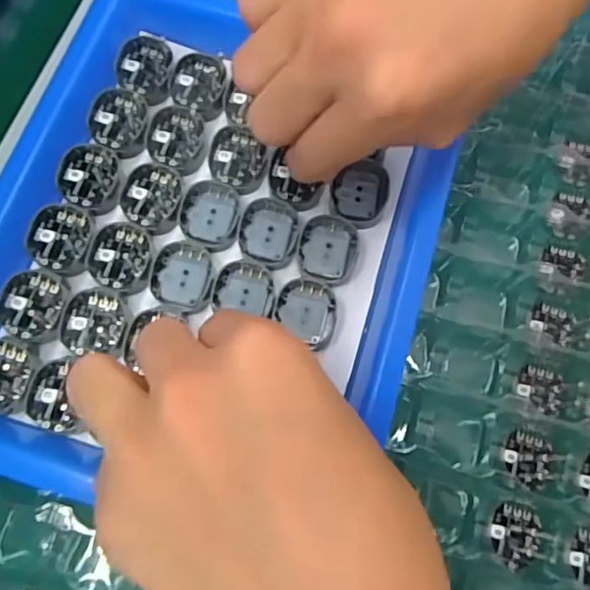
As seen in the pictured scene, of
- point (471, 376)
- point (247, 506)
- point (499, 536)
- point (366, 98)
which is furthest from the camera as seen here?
point (471, 376)

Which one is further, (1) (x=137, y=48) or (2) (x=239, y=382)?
(1) (x=137, y=48)

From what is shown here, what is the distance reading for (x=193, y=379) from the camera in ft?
0.422

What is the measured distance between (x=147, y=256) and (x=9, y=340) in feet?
0.200

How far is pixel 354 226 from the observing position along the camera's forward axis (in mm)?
232

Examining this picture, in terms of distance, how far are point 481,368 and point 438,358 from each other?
0.085 feet

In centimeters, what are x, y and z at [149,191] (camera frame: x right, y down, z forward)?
(-6.2, -4.4, 23.2)

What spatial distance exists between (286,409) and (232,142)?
0.148m

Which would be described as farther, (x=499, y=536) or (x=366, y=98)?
(x=499, y=536)

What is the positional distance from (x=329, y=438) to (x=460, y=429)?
0.432ft

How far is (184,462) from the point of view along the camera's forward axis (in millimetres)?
124

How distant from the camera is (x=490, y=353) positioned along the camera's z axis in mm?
247

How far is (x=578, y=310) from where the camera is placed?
25.2cm

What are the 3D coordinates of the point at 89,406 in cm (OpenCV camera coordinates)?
(-5.4, 2.9, 14.3)

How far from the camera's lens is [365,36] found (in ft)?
0.513

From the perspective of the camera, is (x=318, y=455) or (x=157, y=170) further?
(x=157, y=170)

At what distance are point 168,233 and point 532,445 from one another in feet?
0.591

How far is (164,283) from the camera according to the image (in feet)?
0.730

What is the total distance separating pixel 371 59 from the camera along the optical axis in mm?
155

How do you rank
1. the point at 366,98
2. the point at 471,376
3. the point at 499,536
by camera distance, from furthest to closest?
the point at 471,376 → the point at 499,536 → the point at 366,98

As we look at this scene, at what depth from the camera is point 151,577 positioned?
0.402 feet

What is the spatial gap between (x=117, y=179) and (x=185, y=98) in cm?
4.9

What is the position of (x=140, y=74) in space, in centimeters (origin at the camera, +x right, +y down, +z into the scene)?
(-7.0, -10.0, 24.8)
